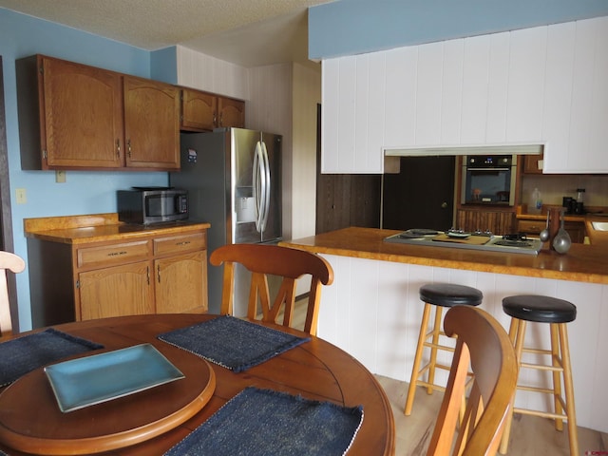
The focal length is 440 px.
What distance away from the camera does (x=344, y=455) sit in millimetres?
744

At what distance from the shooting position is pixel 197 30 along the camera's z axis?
3.33 meters

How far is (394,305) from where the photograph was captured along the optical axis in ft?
8.49

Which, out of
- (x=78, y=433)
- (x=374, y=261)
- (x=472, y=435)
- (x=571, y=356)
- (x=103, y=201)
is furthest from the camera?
(x=103, y=201)

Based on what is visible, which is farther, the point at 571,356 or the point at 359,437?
the point at 571,356

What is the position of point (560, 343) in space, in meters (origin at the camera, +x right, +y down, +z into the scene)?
(1.17, 0.53, 1.99)

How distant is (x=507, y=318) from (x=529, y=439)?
0.58 m

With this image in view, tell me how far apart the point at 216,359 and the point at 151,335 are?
0.29m

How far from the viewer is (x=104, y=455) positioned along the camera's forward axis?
739mm

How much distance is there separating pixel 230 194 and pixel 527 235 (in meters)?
3.21

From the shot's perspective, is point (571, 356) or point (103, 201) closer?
point (571, 356)

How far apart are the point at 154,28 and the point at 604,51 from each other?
2.89m

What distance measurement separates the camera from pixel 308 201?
4.55 metres

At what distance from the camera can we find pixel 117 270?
9.95 feet

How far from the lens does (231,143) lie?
11.8 ft

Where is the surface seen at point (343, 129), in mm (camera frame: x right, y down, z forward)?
(263, -656, 2908)

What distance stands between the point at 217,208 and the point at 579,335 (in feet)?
8.89

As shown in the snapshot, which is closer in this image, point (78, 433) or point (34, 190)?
point (78, 433)

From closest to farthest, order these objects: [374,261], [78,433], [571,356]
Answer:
[78,433]
[571,356]
[374,261]

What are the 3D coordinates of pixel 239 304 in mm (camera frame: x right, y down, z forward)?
(-580, 692, 3941)

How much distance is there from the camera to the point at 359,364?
1.13m

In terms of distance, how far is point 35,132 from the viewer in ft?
9.62

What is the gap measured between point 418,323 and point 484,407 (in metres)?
2.01
